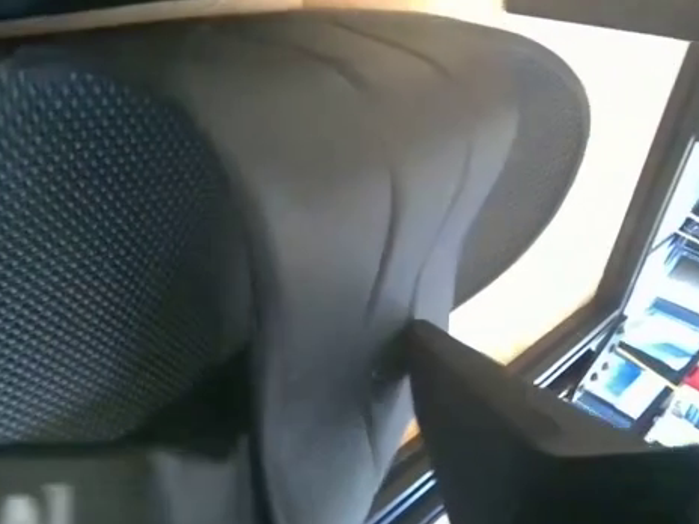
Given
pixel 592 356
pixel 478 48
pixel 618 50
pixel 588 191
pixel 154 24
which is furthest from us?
pixel 592 356

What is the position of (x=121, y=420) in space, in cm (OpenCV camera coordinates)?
(-5.0, 3.5, 10.4)

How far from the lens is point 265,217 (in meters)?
0.07

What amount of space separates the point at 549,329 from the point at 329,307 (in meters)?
0.31

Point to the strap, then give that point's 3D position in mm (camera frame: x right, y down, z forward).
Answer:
[327,280], at (-4, 3, 83)

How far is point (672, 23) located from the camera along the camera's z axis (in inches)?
5.70

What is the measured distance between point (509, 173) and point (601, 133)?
17.0 centimetres

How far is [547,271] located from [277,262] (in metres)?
0.27

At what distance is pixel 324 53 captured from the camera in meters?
0.09

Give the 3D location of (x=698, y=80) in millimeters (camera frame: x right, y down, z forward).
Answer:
(210, -110, 312)

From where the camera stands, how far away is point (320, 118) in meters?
0.08

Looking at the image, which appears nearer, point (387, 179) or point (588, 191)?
point (387, 179)

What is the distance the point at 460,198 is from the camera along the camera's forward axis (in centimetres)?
10.3

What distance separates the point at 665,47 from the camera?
0.922 feet

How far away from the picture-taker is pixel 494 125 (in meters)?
0.10

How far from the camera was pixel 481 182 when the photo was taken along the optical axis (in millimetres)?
108

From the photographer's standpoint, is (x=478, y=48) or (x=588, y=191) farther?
(x=588, y=191)

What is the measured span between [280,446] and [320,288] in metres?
0.03
